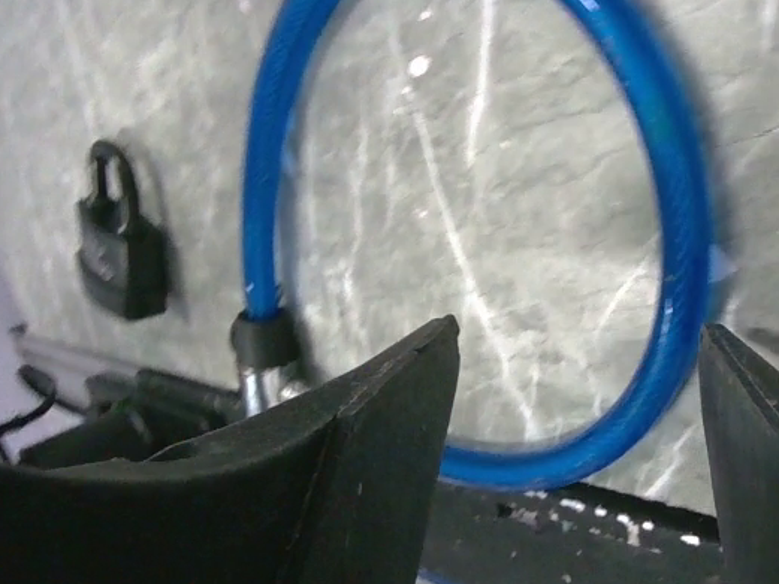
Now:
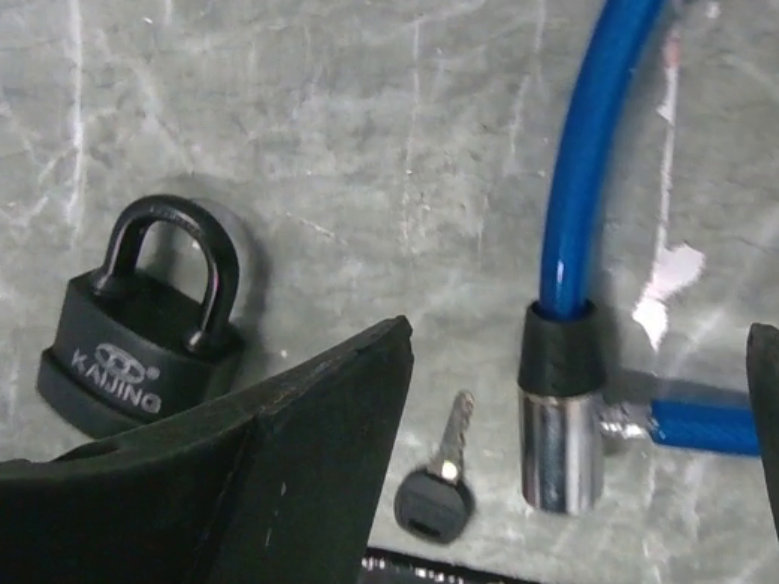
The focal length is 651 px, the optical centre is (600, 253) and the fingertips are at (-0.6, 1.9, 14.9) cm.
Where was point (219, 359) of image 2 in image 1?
[140, 241]
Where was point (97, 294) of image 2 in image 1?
[88, 210]
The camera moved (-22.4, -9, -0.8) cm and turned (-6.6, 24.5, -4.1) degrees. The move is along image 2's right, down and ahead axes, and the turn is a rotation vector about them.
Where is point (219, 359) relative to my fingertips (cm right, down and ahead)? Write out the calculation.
Same point in image 1: (140, 241)
Lens distortion: small
Corrected for the turn = (140, 241) rotated by (6.6, -24.5, 4.1) degrees = (-525, 64)
Parallax in x = -525 - 219 = -744 px
Pixels from centre = -525 - 600 = -1125 px
Depth = (focal length * move right - pixels from centre * move ahead) / parallax = (651 * (-22.4) - (-1125) * (-0.8)) / (-744) = (-14582.4 - 900) / (-744) = -15482.4 / (-744) = 20.8 cm
Right of the camera = (x - centre x) * depth / focal length = (219 - 600) * 20.8 / 651 = -12.2 cm
Down from the camera = (y - centre y) * depth / focal length = (359 - 253) * 20.8 / 651 = 3.4 cm
Offset = (right, down, depth) - fingertips = (-12.2, 3.4, 20.8) - (-0.6, 1.9, 14.9) = (-11.6, 1.5, 5.9) cm
Between the fingers? no
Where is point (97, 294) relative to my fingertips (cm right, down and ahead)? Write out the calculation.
Same point in image 1: (88, 210)
Lens distortion: small
Corrected for the turn = (88, 210) rotated by (6.6, -24.5, 4.1) degrees = (-678, -7)
Parallax in x = -678 - 97 = -775 px
Pixels from centre = -678 - 600 = -1278 px
Depth = (focal length * move right - pixels from centre * move ahead) / parallax = (651 * (-22.4) - (-1278) * (-0.8)) / (-775) = (-14582.4 - 1022.4) / (-775) = -15604.8 / (-775) = 20.1 cm
Right of the camera ≈ -15.7 cm
Down from the camera ≈ 1.3 cm
Offset = (right, down, depth) - fingertips = (-15.7, 1.3, 20.1) - (-0.6, 1.9, 14.9) = (-15.1, -0.6, 5.2) cm
Between the fingers? no
